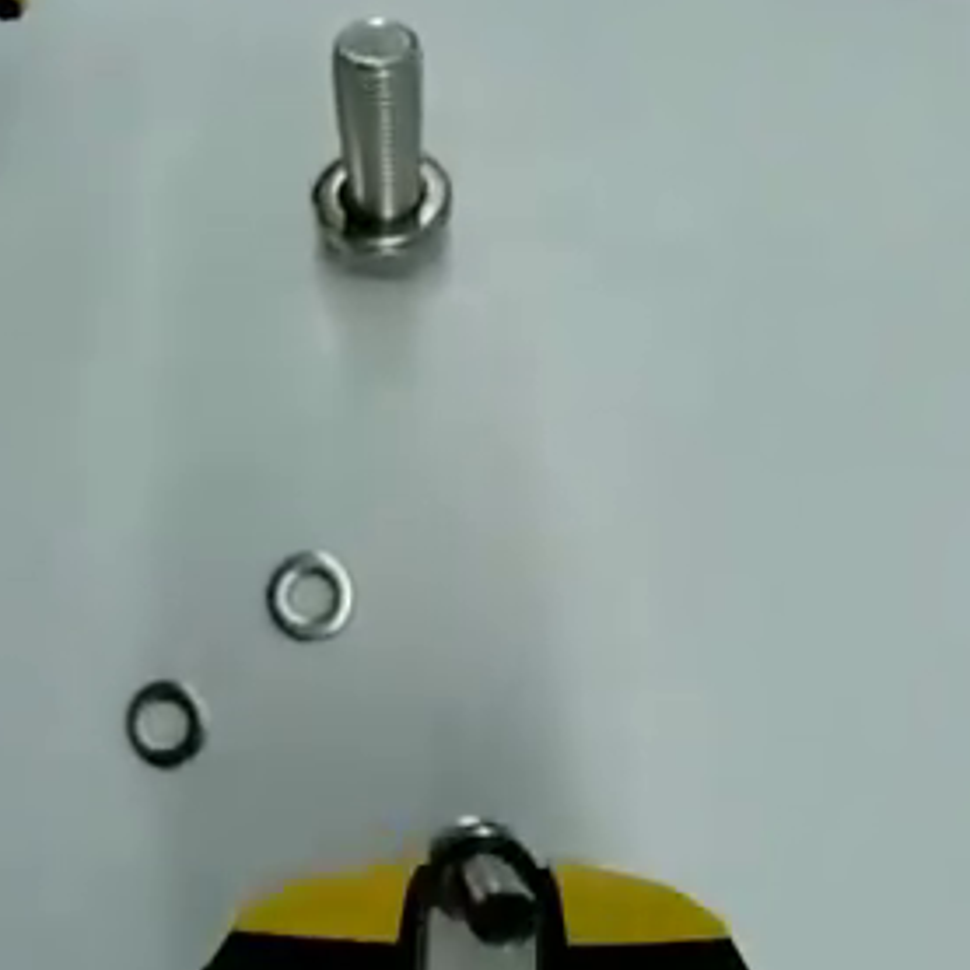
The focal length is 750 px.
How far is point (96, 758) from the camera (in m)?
0.15
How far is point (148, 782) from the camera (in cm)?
14.8
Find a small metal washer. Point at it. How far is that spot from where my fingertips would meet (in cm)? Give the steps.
Where the fingertips would meet: at (472, 887), depth ≈ 12.5 cm
Small metal washer: at (309, 565), depth ≈ 16.3 cm
Forward = object depth − fingertip depth = 16.3 − 12.5 = 3.8 cm
Right of the fingertips ≈ -3.5 cm
Down from the fingertips ≈ -5.8 cm
Straight-line distance = √(forward² + right² + down²) = √(3.8² + (-3.5)² + (-5.8)²) = 7.8 cm
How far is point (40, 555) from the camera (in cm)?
16.2
